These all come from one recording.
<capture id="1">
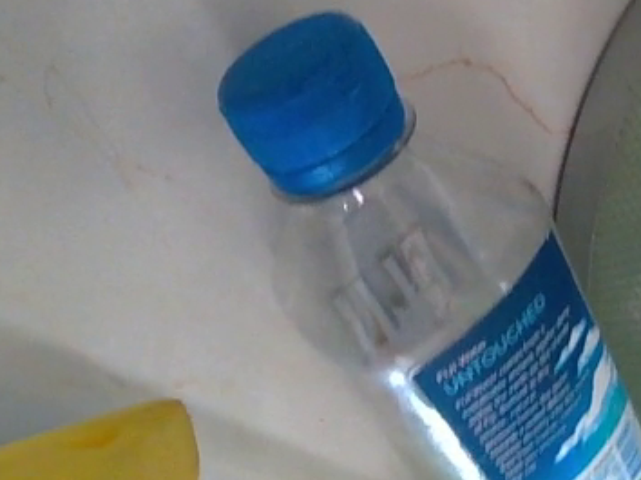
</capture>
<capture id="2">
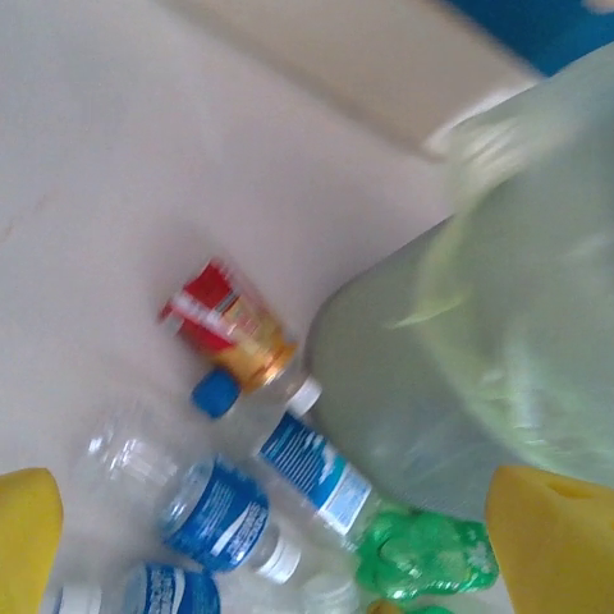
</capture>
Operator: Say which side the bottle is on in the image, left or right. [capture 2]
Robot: right
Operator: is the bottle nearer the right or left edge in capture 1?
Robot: right
